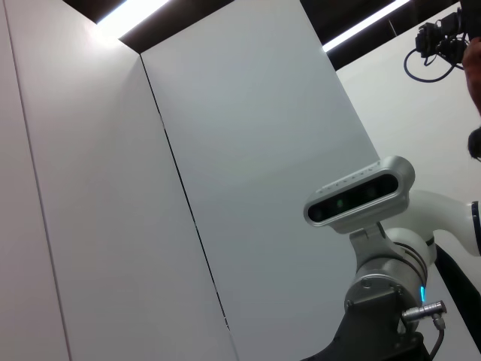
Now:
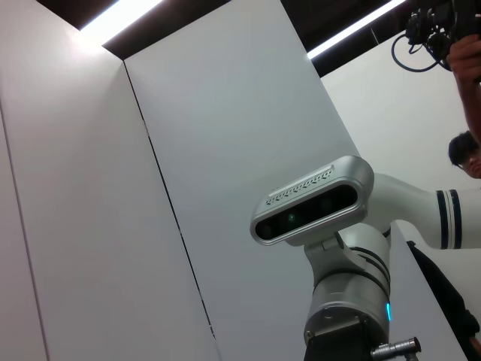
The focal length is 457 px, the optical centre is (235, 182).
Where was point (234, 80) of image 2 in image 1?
[249, 73]
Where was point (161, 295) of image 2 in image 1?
[176, 285]
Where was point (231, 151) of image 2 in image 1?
[246, 144]
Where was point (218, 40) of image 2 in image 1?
[233, 33]
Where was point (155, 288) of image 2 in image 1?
[170, 278]
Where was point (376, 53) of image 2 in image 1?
[394, 45]
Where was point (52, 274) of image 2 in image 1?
[71, 263]
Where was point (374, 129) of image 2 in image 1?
[391, 122]
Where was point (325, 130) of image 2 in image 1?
[340, 123]
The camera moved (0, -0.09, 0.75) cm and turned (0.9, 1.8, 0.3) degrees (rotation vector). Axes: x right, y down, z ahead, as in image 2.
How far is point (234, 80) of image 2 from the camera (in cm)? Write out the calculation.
In image 1: (249, 73)
Lens distortion: small
With the camera's turn undone = (249, 73) rotated by (-0.9, -1.8, -0.3) degrees = (234, 81)
Shift in y = 81 - 80 = 1 px, too small to triangulate
Estimated depth ≈ 117.2 cm
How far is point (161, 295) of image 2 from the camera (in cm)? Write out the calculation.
In image 1: (176, 285)
Lens distortion: small
With the camera's turn undone = (176, 285) rotated by (-0.9, -1.8, -0.3) degrees = (162, 293)
Shift in y = 293 - 295 = -2 px, too small to triangulate
Estimated depth ≈ 96.3 cm
